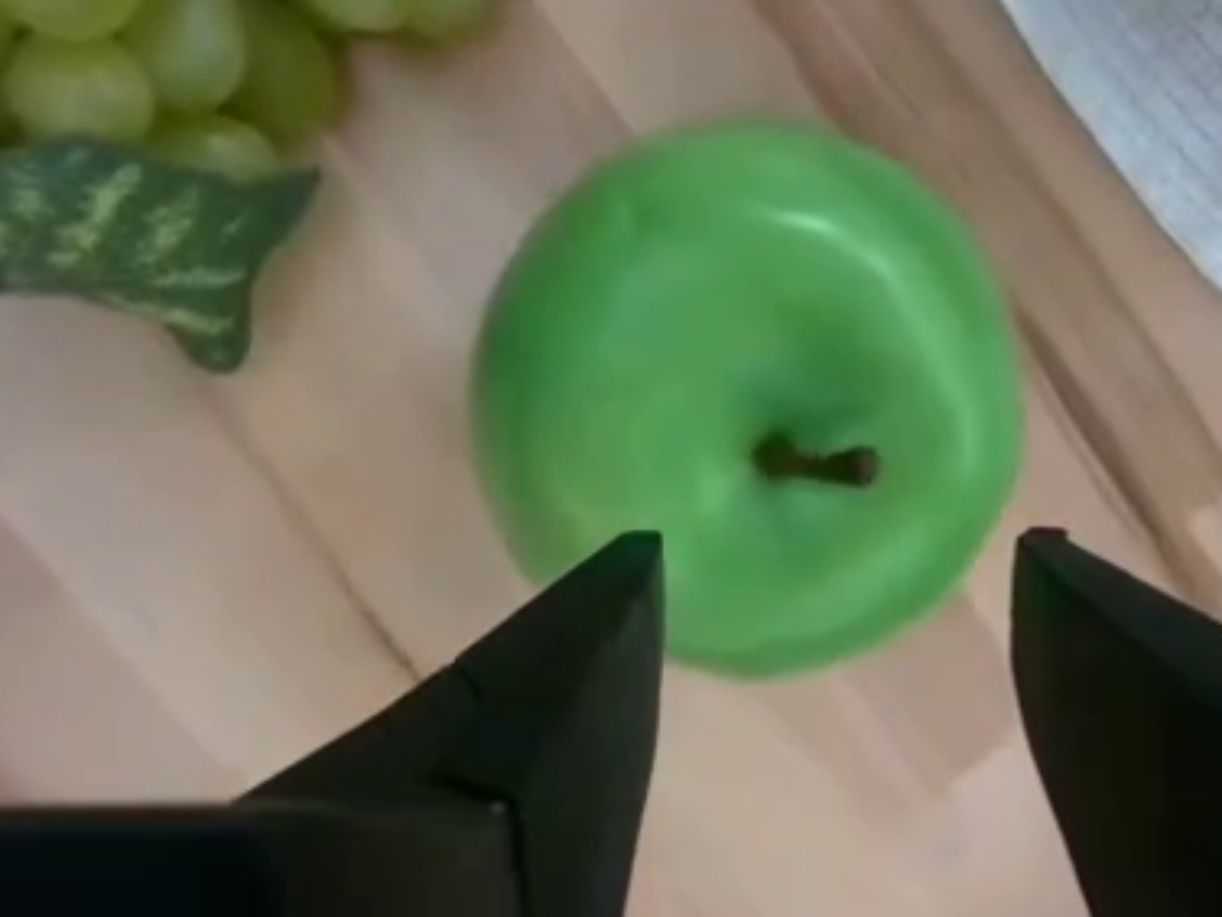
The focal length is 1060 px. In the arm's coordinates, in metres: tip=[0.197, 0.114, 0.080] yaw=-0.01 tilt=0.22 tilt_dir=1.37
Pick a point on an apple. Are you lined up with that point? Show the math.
Apple: at (749, 382)
Where the gripper would land: (835, 518)
Gap right in the picture ≈ -0.011 m
Gap up in the picture ≈ 0.018 m
Picture right, in the arm's axes = (cos(yaw), sin(yaw)) = (cos(-0.01), sin(-0.01)) = (1.000, -0.010)
Picture up, in the arm's axes = (-sin(yaw), cos(yaw)) = (0.010, 1.000)
Move = gap right × picture right + gap up × picture up = -0.011 × (1.000, -0.010) + 0.018 × (0.010, 1.000) = (-0.011, 0.018) m
Target = tip + move = (0.197, 0.114) + (-0.011, 0.018) = (0.186, 0.132) m
Length of the move = √((-0.011)² + 0.018²) = 0.021 m
Lined up (within 0.02 m)? 0.021 ≥ 0.02, so no
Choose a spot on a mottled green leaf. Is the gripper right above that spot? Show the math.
Mottled green leaf: at (69, 219)
Where the gripper would land: (835, 518)
Gap right in the picture ≈ -0.105 m
Gap up in the picture ≈ 0.039 m
Picture right, in the arm's axes = (cos(yaw), sin(yaw)) = (cos(-0.01), sin(-0.01)) = (1.000, -0.010)
Picture up, in the arm's axes = (-sin(yaw), cos(yaw)) = (0.010, 1.000)
Move = gap right × picture right + gap up × picture up = -0.105 × (1.000, -0.010) + 0.039 × (0.010, 1.000) = (-0.105, 0.040) m
Target = tip + move = (0.197, 0.114) + (-0.105, 0.040) = (0.092, 0.154) m
Length of the move = √((-0.105)² + 0.040²) = 0.112 m
Lined up (within 0.02 m)? 0.112 ≥ 0.02, so no
